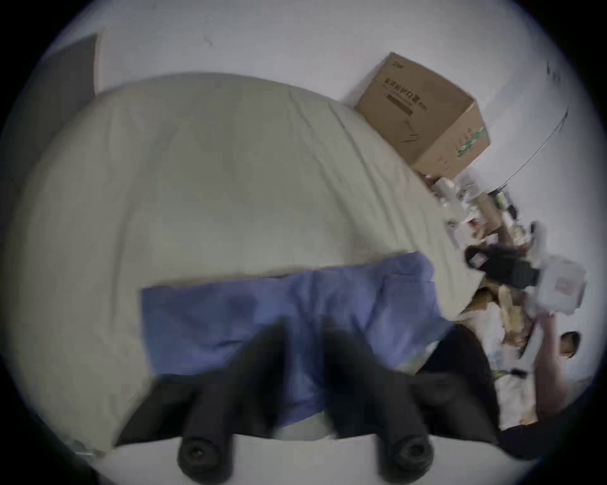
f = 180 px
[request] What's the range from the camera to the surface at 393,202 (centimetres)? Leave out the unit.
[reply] 42.6
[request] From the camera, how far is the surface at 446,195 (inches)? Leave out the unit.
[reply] 31.0
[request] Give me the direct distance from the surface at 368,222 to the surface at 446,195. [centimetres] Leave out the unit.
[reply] 85.5
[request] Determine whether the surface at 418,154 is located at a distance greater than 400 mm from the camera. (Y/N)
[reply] Y
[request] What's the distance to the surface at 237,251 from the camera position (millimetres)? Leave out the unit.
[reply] 209
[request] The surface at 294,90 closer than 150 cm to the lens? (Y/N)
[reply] Y
